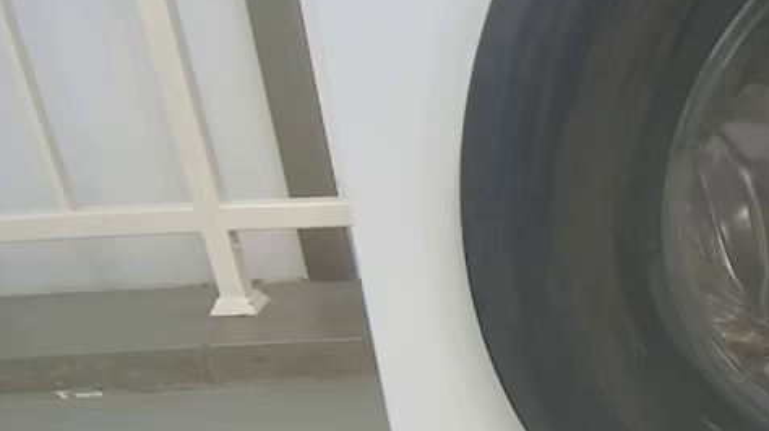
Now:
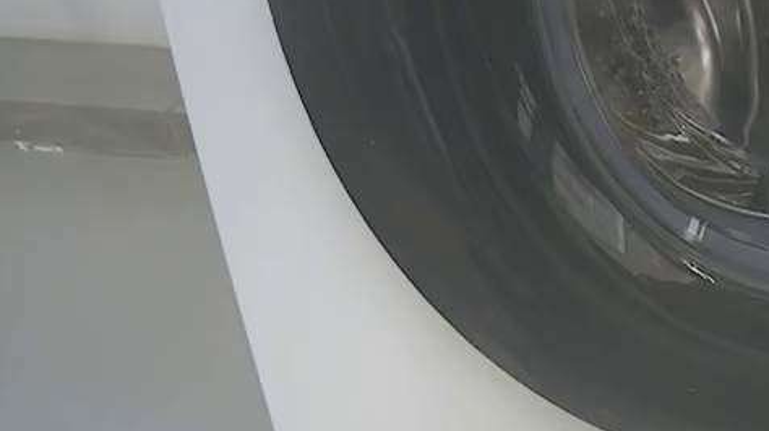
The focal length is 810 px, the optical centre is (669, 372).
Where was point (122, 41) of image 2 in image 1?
[142, 286]
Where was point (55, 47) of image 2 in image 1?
[84, 298]
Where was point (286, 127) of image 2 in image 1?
[458, 375]
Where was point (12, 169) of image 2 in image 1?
[51, 418]
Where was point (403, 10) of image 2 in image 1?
[571, 278]
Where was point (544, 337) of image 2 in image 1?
out of view
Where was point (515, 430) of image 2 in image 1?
out of view
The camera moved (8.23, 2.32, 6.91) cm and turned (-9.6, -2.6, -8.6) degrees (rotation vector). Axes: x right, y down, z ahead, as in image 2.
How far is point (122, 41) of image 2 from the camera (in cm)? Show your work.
Match in image 1: (142, 286)
Lens distortion: too large to triangulate
Depth ≈ 105.7 cm
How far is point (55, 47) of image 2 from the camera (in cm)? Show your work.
Match in image 1: (84, 298)
Lens distortion: too large to triangulate
Depth ≈ 107.5 cm
